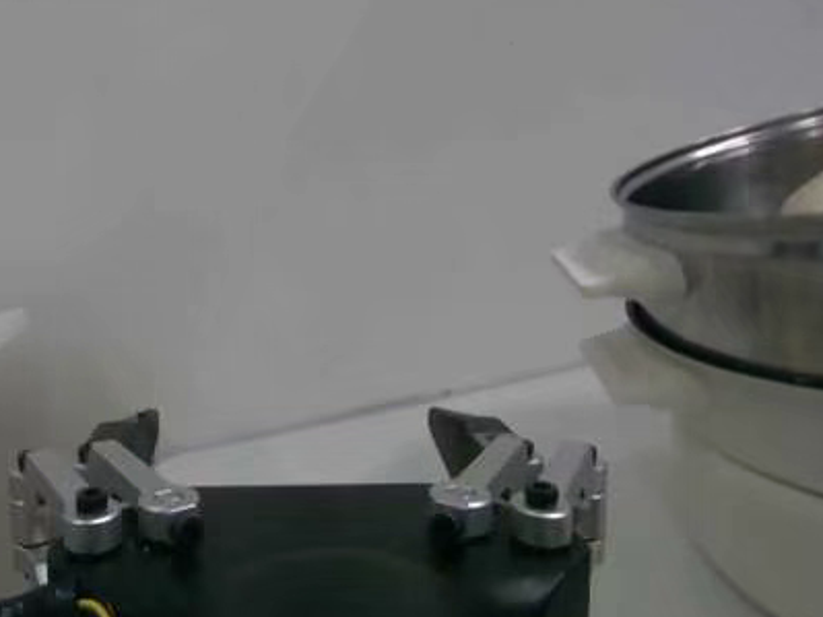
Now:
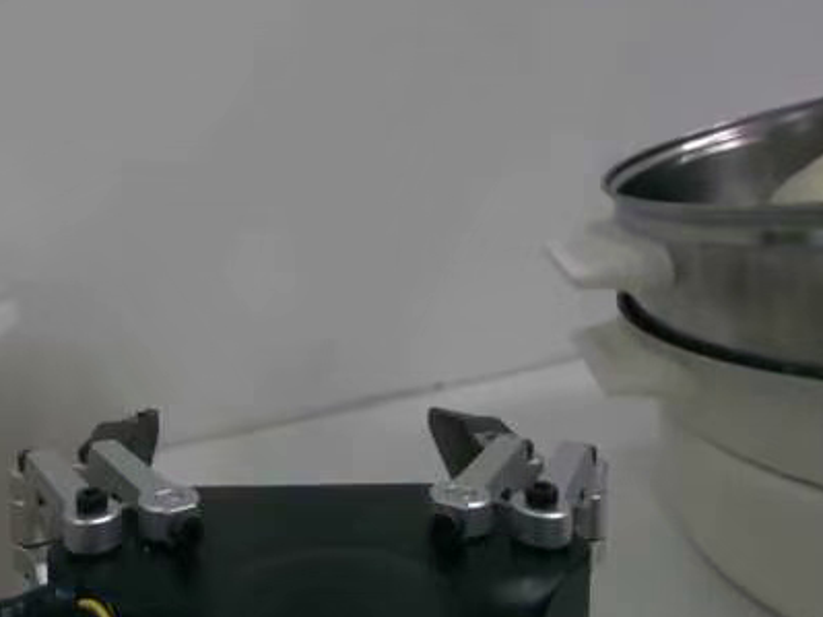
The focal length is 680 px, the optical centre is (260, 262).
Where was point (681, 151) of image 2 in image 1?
[694, 158]
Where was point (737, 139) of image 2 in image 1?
[751, 145]
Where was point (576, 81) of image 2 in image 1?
[585, 87]
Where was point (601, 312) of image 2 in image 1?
[609, 321]
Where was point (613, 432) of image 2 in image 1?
[625, 440]
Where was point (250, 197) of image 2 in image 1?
[258, 203]
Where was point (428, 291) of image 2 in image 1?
[436, 298]
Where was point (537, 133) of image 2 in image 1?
[546, 139]
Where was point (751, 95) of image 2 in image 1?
[763, 101]
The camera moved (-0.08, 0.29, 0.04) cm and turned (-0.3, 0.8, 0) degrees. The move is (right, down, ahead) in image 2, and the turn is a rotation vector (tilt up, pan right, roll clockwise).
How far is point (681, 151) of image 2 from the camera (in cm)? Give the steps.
Same point in image 1: (694, 158)
Lens distortion: small
Corrected for the turn = (694, 158) rotated by (0.3, -0.8, 0) degrees = (681, 155)
Parallax in y = 155 - 151 = 4 px, too small to triangulate
Depth ≈ 43.3 cm
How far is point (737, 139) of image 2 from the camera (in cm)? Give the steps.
Same point in image 1: (751, 145)
Lens distortion: small
Corrected for the turn = (751, 145) rotated by (0.3, -0.8, 0) degrees = (737, 143)
Parallax in y = 143 - 139 = 4 px, too small to triangulate
Depth ≈ 43.6 cm
